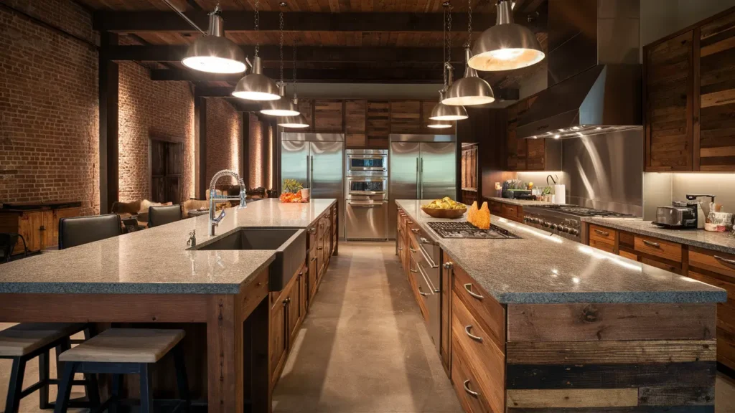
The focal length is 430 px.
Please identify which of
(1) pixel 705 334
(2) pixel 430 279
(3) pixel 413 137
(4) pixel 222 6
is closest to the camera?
(1) pixel 705 334

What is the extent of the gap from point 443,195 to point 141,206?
233 inches

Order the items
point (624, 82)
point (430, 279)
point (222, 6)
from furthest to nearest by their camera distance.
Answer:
point (222, 6) > point (624, 82) > point (430, 279)

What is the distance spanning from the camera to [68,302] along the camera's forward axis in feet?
5.60

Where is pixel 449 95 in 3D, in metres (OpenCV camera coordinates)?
(0.64, -0.87, 3.39)

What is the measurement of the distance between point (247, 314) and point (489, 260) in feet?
3.84

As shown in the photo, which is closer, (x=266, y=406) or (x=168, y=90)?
(x=266, y=406)

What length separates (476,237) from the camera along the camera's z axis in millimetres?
2900

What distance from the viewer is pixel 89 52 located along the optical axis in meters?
7.22

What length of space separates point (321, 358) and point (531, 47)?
2494 millimetres

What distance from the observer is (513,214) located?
693 cm

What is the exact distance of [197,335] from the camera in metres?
2.29

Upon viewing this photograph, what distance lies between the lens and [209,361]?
5.59 feet

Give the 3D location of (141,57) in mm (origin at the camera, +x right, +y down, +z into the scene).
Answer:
(-3834, -2530, 7355)

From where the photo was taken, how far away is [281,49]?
305 inches

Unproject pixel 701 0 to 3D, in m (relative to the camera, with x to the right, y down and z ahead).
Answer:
(3.10, -1.91, 4.01)

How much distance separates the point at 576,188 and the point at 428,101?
381cm

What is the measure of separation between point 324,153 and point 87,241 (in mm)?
6232

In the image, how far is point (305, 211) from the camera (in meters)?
4.88

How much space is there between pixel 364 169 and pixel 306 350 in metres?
6.09

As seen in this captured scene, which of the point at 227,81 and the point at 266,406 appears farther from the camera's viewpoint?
the point at 227,81

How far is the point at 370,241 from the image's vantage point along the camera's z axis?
9242mm

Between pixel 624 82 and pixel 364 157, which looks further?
pixel 364 157
